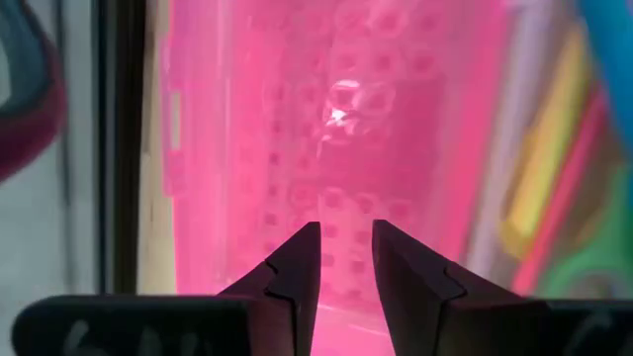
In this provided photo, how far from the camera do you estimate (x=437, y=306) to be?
6.0 centimetres

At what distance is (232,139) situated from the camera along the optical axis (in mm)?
182

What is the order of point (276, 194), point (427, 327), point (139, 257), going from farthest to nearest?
1. point (139, 257)
2. point (276, 194)
3. point (427, 327)

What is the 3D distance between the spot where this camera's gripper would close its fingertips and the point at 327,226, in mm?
64

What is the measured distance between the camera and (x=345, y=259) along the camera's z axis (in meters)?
0.175

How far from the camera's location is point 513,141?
0.132 metres

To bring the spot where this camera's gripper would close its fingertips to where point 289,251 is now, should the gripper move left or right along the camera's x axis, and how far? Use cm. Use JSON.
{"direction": "left", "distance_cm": 1.8}

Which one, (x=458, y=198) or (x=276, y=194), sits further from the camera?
(x=276, y=194)

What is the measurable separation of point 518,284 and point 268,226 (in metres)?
0.129

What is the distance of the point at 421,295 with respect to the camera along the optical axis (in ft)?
0.217

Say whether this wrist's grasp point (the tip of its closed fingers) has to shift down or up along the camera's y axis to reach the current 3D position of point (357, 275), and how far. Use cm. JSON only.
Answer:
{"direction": "down", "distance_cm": 3.2}

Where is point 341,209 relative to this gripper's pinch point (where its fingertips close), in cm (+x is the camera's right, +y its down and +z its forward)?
(0.2, -0.5, 6.0)

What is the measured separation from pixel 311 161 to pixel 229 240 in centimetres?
7.6

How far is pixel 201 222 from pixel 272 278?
0.493 feet

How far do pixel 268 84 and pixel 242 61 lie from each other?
2.0cm

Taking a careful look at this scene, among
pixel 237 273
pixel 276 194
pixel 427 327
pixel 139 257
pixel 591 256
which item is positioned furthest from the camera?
pixel 139 257

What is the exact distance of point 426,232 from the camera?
15.7cm

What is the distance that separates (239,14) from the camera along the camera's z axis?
16.8 centimetres

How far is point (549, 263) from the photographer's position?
13.9cm

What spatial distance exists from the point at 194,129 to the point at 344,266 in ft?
0.388

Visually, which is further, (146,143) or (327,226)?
(146,143)

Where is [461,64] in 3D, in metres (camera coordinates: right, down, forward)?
(0.062, -0.051, 0.138)

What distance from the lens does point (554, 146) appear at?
13.0 cm

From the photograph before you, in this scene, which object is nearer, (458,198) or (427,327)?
(427,327)

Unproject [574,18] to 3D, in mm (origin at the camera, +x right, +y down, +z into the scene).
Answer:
(95, -61, 118)

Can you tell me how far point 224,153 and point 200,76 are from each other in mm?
46

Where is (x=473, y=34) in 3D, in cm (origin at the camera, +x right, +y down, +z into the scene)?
(6.5, -6.2, 13.4)
